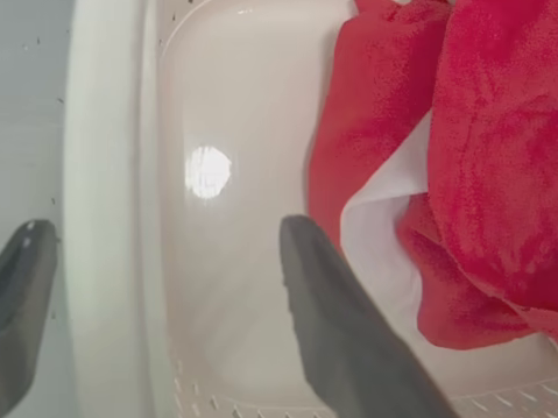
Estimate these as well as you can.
(1) What depth would a depth sensor at the camera report for the point at (302, 140)?
[A] 10.5 inches [B] 20.6 inches
Solution: A
(2) Please tell me the depth of the point at (232, 124) as seen from the camera.
[A] 10.5 inches [B] 19.8 inches [C] 5.6 inches
Solution: A
(3) If I'm looking through this camera, how far away is the point at (320, 141)?
[A] 9.8 inches [B] 5.5 inches [C] 30.3 inches [D] 17.2 inches
Solution: A
(4) i need the depth for the point at (56, 69)
[A] 9.8 inches [B] 6.3 inches
Solution: A
